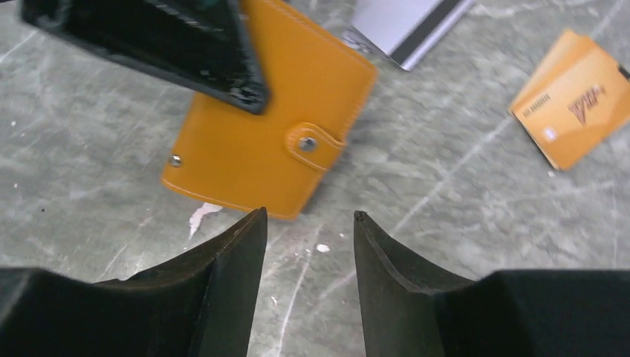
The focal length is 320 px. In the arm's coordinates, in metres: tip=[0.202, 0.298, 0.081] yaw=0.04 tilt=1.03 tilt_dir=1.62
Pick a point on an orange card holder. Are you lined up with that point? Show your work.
Orange card holder: at (255, 161)
Going straight down, the gripper lands at: (314, 221)
Error right in the image ≈ -0.030 m
Error up in the image ≈ 0.029 m
Image right, in the arm's axes = (cos(yaw), sin(yaw)) = (cos(0.04), sin(0.04)) = (0.999, 0.040)
Image up, in the arm's axes = (-sin(yaw), cos(yaw)) = (-0.040, 0.999)
Move = error right × image right + error up × image up = -0.030 × (0.999, 0.040) + 0.029 × (-0.040, 0.999) = (-0.031, 0.028) m
Target = tip + move = (0.202, 0.298) + (-0.031, 0.028) = (0.171, 0.326) m
Distance to move = √((-0.031)² + 0.028²) = 0.042 m
Lined up (within 0.02 m)? 0.042 ≥ 0.02, so no
